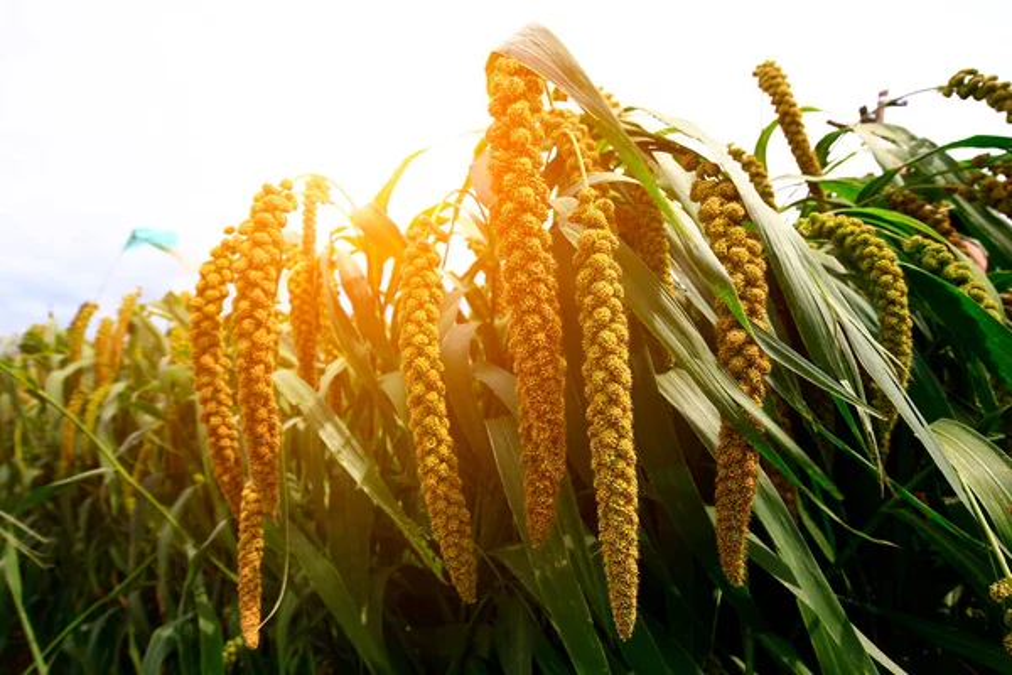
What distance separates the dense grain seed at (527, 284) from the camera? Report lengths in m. I'd estimate 0.547 m.
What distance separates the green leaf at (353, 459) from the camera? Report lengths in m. I'd estimate 0.702 m.
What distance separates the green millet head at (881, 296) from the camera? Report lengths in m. I'd estimate 0.670 m.
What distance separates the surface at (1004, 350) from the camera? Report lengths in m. I'd estimate 0.698 m.
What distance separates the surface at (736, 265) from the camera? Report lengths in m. I'd estimate 0.587 m.
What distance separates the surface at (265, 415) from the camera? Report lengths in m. I'd estimate 0.609 m.
